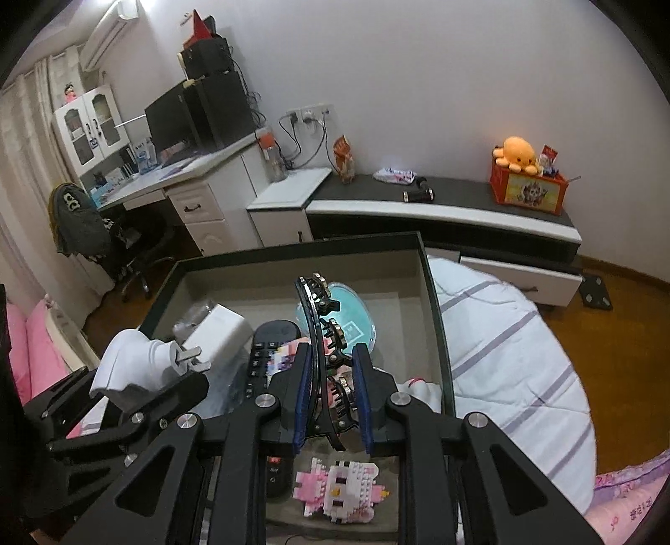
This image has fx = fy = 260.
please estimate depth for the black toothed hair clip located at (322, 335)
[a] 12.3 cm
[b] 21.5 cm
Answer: [a] 12.3 cm
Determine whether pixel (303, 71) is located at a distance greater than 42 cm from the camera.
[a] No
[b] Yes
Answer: [b] Yes
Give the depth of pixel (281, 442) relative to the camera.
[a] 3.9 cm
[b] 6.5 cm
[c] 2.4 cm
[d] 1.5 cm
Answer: [b] 6.5 cm
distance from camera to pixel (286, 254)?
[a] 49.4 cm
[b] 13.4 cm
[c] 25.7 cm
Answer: [c] 25.7 cm
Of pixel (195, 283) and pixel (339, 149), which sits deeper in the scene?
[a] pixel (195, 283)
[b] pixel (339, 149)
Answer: [b] pixel (339, 149)
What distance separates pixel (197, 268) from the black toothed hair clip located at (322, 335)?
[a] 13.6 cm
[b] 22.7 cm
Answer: [b] 22.7 cm
